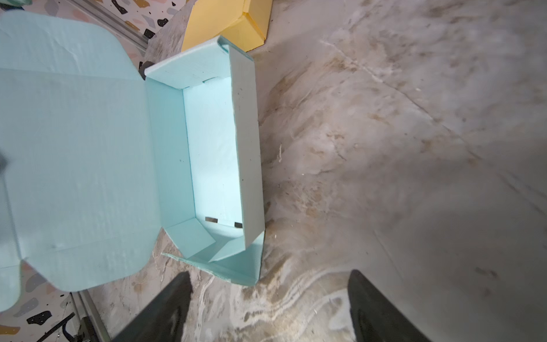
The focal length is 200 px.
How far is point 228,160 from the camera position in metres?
0.192

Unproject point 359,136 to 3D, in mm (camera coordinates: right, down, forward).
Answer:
(68, -26, 159)

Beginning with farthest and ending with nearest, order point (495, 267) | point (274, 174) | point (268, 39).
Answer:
point (268, 39)
point (274, 174)
point (495, 267)

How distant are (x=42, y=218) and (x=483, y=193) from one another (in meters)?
0.297

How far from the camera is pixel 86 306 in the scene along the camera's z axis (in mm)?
445

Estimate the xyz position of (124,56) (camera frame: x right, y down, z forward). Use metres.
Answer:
(-0.130, -0.094, 0.166)

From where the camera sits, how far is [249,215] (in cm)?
15.8

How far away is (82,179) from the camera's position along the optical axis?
6.20 inches

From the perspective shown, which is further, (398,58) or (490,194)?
(398,58)

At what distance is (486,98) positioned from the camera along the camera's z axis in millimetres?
119

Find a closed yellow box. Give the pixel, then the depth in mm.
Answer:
(229, 20), 242 mm

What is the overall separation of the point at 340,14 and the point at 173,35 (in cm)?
48.4

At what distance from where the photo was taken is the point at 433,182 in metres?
0.125

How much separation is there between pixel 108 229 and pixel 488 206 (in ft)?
0.888

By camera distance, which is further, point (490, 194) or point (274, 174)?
point (274, 174)

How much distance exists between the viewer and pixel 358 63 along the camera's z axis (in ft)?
0.566

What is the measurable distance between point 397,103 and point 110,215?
251mm

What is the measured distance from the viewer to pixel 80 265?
0.162 m
